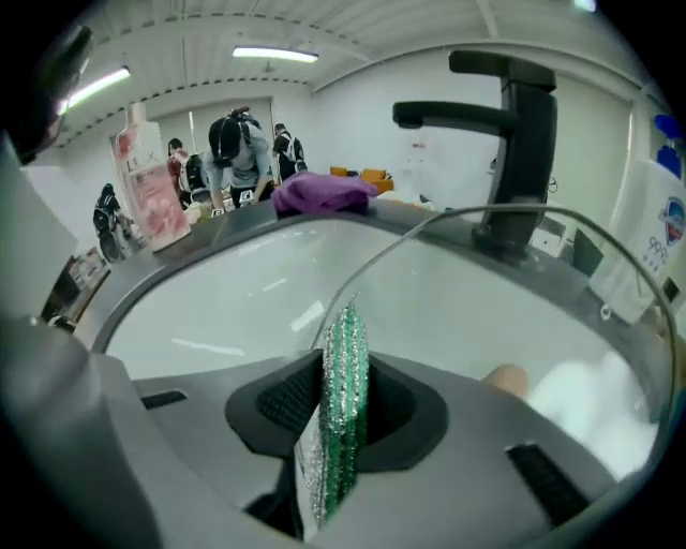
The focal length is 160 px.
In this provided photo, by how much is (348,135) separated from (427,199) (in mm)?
2252

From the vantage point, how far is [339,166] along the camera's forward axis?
10.687 feet

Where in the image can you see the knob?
(504,379)

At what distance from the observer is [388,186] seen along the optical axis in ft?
8.316

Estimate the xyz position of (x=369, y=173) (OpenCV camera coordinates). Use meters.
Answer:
(0.437, -1.810, 2.678)

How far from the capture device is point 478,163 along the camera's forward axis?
1473 mm

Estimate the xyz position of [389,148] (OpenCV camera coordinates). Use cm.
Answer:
(74.3, -207.5, 228.1)

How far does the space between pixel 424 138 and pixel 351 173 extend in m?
1.759

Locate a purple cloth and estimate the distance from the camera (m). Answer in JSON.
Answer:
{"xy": [322, 195], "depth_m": 0.186}

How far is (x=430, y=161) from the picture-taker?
6.177 feet

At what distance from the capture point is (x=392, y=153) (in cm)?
228.8

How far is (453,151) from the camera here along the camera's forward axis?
1626 mm

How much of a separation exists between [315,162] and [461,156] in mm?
3282

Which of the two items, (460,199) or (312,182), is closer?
(312,182)

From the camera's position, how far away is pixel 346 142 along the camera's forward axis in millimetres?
2793

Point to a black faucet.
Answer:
(516,141)

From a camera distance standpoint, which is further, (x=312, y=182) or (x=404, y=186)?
(x=404, y=186)

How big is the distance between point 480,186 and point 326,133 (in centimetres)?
331.9

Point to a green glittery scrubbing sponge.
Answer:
(341, 417)

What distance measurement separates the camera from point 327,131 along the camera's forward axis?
9.726ft
